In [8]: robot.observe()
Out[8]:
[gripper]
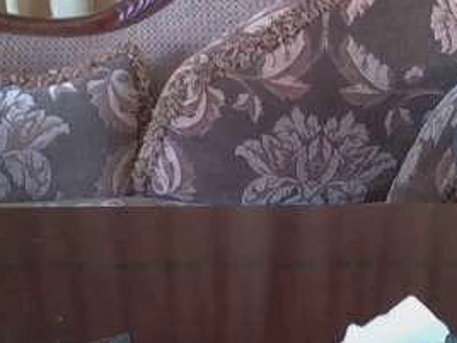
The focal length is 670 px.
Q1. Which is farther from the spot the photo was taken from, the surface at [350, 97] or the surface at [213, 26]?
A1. The surface at [213, 26].

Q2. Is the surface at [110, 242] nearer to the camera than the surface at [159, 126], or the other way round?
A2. The surface at [110, 242].

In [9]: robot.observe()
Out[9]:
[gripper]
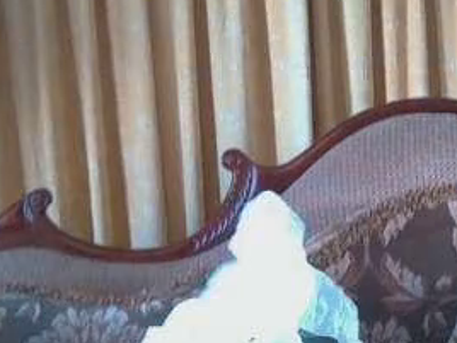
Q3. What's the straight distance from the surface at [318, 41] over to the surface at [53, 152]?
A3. Approximately 1.02m.

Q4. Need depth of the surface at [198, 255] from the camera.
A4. Approximately 1.84m.

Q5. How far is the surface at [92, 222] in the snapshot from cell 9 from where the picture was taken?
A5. Approximately 2.45m.

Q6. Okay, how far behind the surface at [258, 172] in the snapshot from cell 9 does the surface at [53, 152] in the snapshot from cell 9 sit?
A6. Approximately 0.56m.

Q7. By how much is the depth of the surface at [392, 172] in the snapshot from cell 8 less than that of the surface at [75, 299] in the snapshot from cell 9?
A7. 0.39m.

